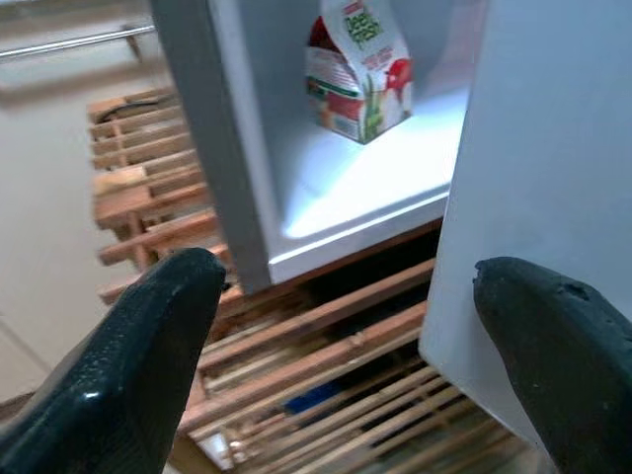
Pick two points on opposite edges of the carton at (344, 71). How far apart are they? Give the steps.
True size ≈ 8.9 cm
Endpoints: (307, 71), (411, 71)
Apparent size = 411 - 307 = 104 px
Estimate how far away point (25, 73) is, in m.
0.503
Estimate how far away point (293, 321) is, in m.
0.229
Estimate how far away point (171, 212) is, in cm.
37.1
